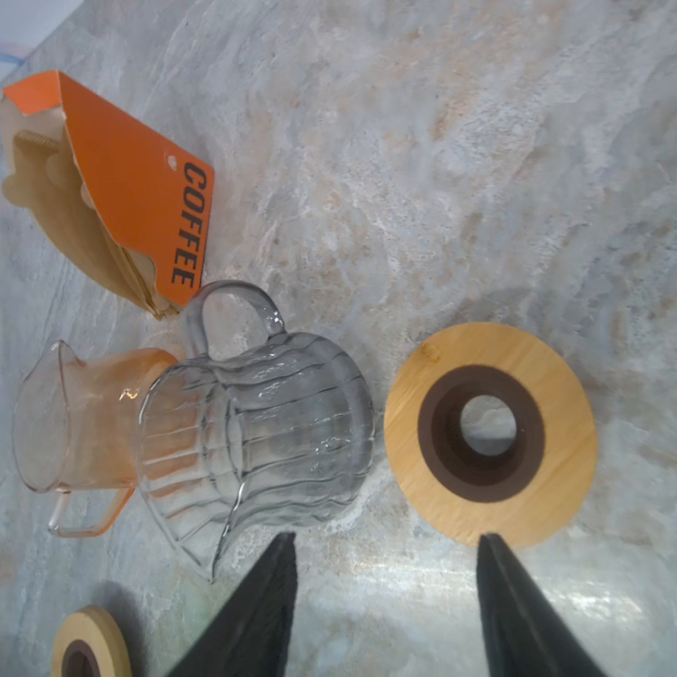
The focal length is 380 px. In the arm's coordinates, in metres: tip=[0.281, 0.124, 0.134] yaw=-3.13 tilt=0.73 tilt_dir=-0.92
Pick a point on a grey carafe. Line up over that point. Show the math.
Grey carafe: at (272, 422)
Spot straight below the gripper: (487, 465)
Error right in the picture ≈ -0.084 m
Error up in the picture ≈ 0.022 m
Picture right, in the arm's axes = (cos(yaw), sin(yaw)) = (cos(-3.13), sin(-3.13)) = (-1.000, -0.012)
Picture up, in the arm's axes = (-sin(yaw), cos(yaw)) = (0.012, -1.000)
Move = error right × picture right + error up × picture up = -0.084 × (-1.000, -0.012) + 0.022 × (0.012, -1.000) = (0.084, -0.021) m
Goal = tip + move = (0.281, 0.124) + (0.084, -0.021) = (0.365, 0.103) m
Distance to move = √(0.084² + (-0.021)²) = 0.087 m
Lined up to begin with (within 0.02 m)? 0.087 ≥ 0.02, so no
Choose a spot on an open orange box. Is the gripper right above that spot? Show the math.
Open orange box: at (126, 188)
Spot straight below the gripper: (487, 465)
Error right in the picture ≈ -0.210 m
Error up in the picture ≈ 0.154 m
Picture right, in the arm's axes = (cos(yaw), sin(yaw)) = (cos(-3.13), sin(-3.13)) = (-1.000, -0.012)
Picture up, in the arm's axes = (-sin(yaw), cos(yaw)) = (0.012, -1.000)
Move = error right × picture right + error up × picture up = -0.210 × (-1.000, -0.012) + 0.154 × (0.012, -1.000) = (0.212, -0.151) m
Goal = tip + move = (0.281, 0.124) + (0.212, -0.151) = (0.493, -0.027) m
Distance to move = √(0.212² + (-0.151)²) = 0.260 m
Lined up (within 0.02 m)? 0.260 ≥ 0.02, so no
